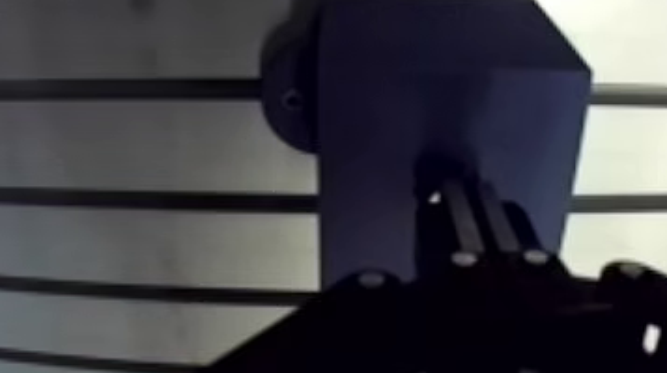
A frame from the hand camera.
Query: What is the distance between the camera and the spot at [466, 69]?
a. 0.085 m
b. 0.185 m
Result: b. 0.185 m
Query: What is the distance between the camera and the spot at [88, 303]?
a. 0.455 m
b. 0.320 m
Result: b. 0.320 m
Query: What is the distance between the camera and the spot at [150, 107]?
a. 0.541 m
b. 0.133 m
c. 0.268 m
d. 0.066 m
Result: c. 0.268 m
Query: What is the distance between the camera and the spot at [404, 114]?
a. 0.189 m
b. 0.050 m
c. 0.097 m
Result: a. 0.189 m
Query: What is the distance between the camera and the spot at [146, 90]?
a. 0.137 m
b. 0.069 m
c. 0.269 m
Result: c. 0.269 m
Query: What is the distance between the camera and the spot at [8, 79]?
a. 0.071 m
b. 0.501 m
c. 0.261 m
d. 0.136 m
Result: c. 0.261 m
